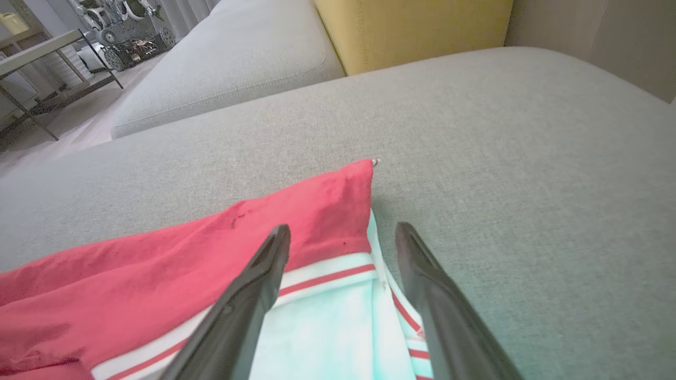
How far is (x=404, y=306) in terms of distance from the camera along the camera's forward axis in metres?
0.147

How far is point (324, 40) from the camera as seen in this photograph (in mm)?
660

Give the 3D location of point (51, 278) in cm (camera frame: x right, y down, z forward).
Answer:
(-21.8, 5.1, 18.7)

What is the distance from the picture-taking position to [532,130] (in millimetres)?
222

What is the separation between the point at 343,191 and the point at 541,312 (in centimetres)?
12.6

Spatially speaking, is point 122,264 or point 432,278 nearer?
point 432,278

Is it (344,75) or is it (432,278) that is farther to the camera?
(344,75)

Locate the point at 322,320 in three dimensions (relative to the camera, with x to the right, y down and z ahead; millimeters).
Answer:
(-8, 60, 144)

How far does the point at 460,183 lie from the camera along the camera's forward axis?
19.6 cm

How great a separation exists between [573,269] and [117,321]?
0.266m

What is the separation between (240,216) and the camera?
7.29 inches

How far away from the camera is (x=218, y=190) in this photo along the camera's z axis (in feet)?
0.781

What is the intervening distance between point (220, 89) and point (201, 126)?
256mm

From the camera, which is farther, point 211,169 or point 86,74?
point 86,74

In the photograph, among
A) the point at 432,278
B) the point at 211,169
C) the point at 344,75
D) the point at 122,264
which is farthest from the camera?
the point at 344,75

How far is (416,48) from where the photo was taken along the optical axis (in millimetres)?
479

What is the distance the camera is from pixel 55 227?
25.8 cm

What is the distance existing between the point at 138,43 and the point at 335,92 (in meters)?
3.301

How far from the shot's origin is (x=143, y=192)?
26.1cm

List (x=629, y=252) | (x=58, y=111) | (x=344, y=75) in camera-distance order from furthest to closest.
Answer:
1. (x=58, y=111)
2. (x=344, y=75)
3. (x=629, y=252)

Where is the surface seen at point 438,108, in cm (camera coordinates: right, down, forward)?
(10.3, -10.6, 26.6)

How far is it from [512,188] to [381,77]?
24.4 cm

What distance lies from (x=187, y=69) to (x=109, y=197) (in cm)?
48.4
